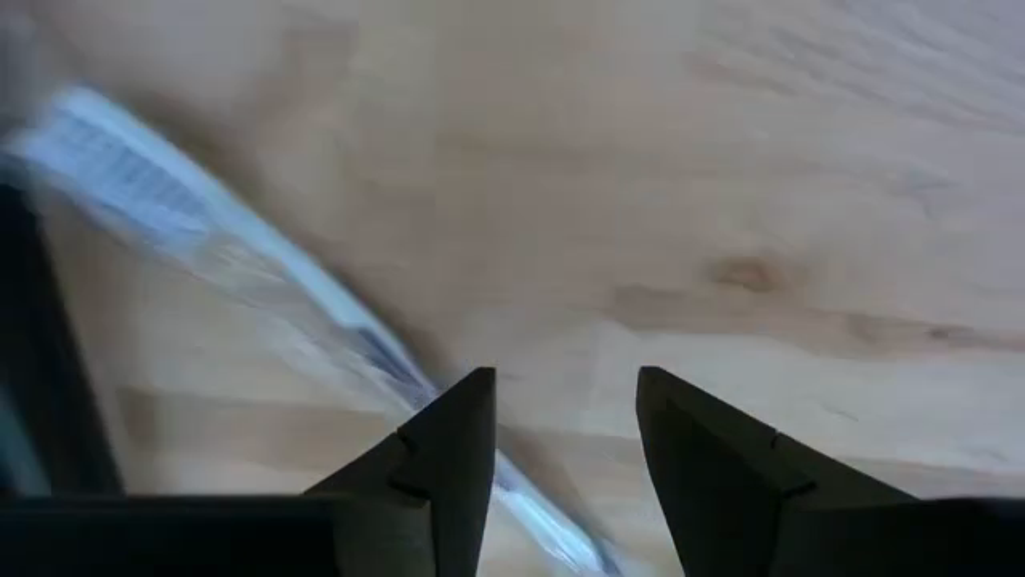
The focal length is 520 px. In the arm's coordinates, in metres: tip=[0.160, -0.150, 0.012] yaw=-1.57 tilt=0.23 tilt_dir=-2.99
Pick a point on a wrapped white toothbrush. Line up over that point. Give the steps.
Wrapped white toothbrush: at (242, 258)
Where the gripper would land: (555, 325)
Error right in the picture ~ -0.069 m
Error up in the picture ~ 0.021 m
Picture right, in the arm's axes = (cos(yaw), sin(yaw)) = (cos(-1.57), sin(-1.57)) = (0.001, -1.000)
Picture up, in the arm's axes = (-sin(yaw), cos(yaw)) = (1.000, 0.001)
Move = error right * picture right + error up * picture up = -0.069 * (0.001, -1.000) + 0.021 * (1.000, 0.001) = (0.021, 0.069) m
Target = tip + move = (0.160, -0.150) + (0.021, 0.069) = (0.181, -0.081) m
Distance to move = sqrt(0.021**2 + 0.069**2) = 0.072 m
Lined up already (within 0.02 m)? 0.072 >= 0.02, so no
